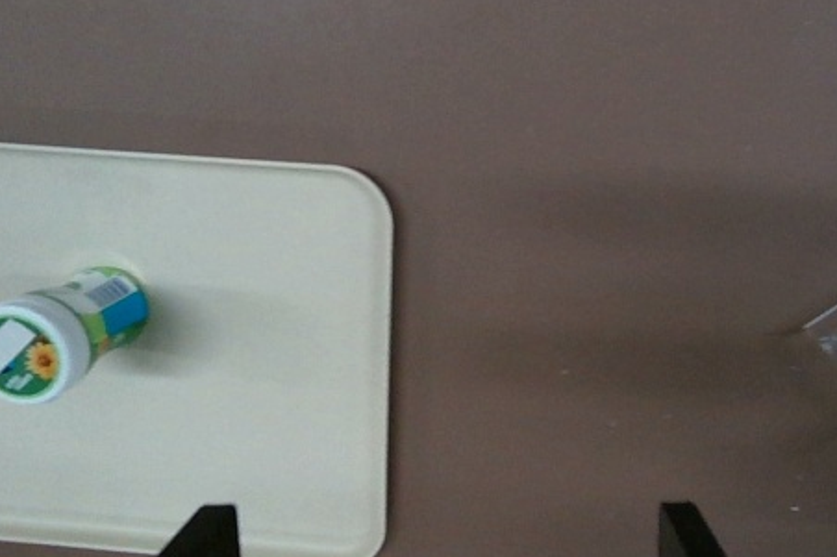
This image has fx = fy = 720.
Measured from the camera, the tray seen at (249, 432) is eighteen inches away.
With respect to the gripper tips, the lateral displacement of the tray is six inches left.
